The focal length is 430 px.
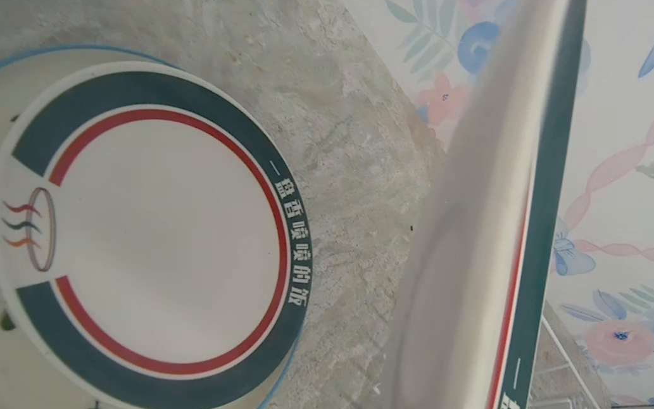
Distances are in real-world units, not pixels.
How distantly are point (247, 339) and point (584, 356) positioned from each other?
2.595 ft

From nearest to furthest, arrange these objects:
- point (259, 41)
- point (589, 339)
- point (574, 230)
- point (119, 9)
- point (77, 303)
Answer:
1. point (77, 303)
2. point (119, 9)
3. point (259, 41)
4. point (574, 230)
5. point (589, 339)

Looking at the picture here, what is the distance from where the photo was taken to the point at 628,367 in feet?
2.539

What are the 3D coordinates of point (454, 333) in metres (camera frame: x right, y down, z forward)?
(0.021, 0.020, 0.069)

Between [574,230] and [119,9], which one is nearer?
[119,9]

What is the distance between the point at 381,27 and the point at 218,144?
0.301 m

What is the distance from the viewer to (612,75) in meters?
0.448

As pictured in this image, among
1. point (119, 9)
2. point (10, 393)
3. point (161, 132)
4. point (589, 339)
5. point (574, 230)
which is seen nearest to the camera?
point (10, 393)

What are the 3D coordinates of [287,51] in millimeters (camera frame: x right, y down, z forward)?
(-35, -135, 405)

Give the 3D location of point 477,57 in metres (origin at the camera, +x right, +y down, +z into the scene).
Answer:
(0.184, -0.167, 0.491)

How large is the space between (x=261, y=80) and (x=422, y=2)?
22.6 cm

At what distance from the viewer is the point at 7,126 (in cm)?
21.1

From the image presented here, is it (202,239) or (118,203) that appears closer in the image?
(118,203)

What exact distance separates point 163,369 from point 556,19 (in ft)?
0.734

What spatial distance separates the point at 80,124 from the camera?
0.750ft

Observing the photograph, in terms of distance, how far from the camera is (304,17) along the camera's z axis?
43.7 centimetres

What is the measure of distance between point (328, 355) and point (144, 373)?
15.8 centimetres

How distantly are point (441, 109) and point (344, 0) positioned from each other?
17.8 cm

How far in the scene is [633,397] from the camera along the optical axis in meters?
0.828

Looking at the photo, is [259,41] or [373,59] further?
[373,59]

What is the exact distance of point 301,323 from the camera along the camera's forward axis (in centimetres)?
28.9

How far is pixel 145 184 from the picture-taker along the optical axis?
0.843 ft

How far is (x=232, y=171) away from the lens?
303 millimetres
